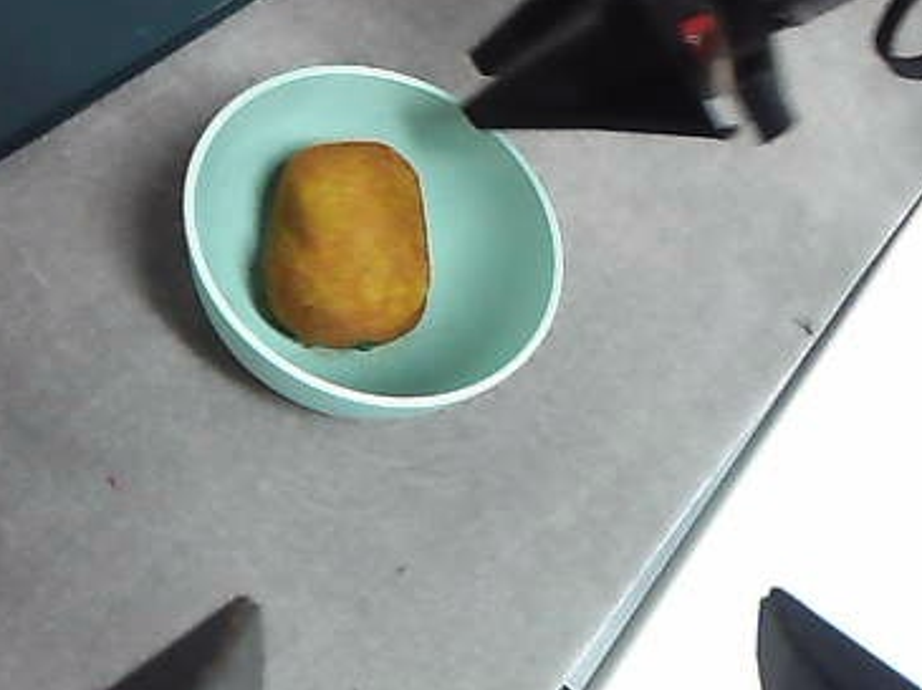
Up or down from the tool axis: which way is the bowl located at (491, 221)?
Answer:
down
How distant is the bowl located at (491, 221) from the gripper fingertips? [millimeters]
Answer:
295 millimetres
